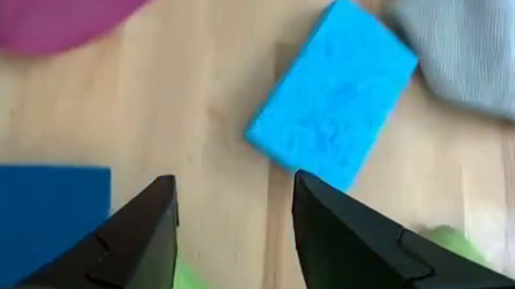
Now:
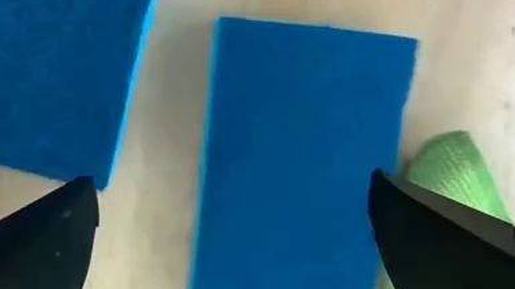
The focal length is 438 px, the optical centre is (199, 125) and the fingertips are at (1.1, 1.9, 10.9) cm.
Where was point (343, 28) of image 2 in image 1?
[59, 166]
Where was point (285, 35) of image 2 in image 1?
[20, 172]
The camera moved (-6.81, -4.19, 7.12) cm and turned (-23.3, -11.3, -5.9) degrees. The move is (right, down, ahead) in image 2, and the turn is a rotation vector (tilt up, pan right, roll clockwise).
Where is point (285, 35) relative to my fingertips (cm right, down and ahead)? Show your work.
Match in image 1: (20, 172)
Lens distortion: small
Without the rotation = (20, 172) rotated by (23.3, 11.3, 5.9) degrees = (115, -23)
Parallax in x = 115 - 285 = -170 px
Pixels from centre = 115 - 199 = -84 px
Depth = (focal length * move right - pixels from centre * move ahead) / parallax = (438 * (-6.81) - (-84) * 7.12) / (-170) = (-2982.78 - (-598.08)) / (-170) = -2384.7 / (-170) = 14.0 cm
Right of the camera = (x - centre x) * depth / focal length = (285 - 199) * 14.0 / 438 = 2.7 cm
Down from the camera = (y - centre y) * depth / focal length = (35 - 125) * 14.0 / 438 = -2.9 cm
Offset = (right, down, depth) - fingertips = (2.7, -2.9, 14.0) - (1.1, 1.9, 10.9) = (1.6, -4.8, 3.1) cm
Would closing now pinch that exact spot? no
